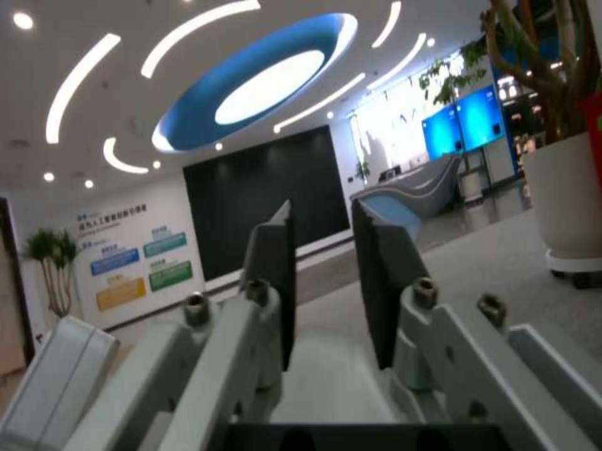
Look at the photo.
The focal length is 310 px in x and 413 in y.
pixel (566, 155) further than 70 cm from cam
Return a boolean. true
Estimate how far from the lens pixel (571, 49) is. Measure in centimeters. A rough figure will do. ~130 cm
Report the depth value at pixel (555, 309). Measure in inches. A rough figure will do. ~45 in
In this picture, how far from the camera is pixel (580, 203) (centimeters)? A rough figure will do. ~124 cm
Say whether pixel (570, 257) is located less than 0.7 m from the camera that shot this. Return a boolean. false
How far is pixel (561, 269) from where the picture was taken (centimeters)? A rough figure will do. ~134 cm
